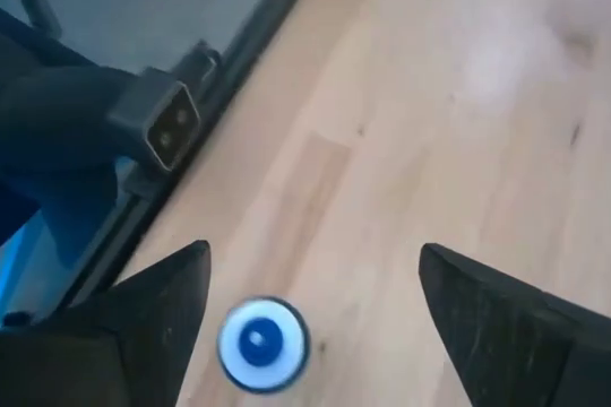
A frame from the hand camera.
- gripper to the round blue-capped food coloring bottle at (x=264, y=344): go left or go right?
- Left for the round blue-capped food coloring bottle at (x=264, y=344).
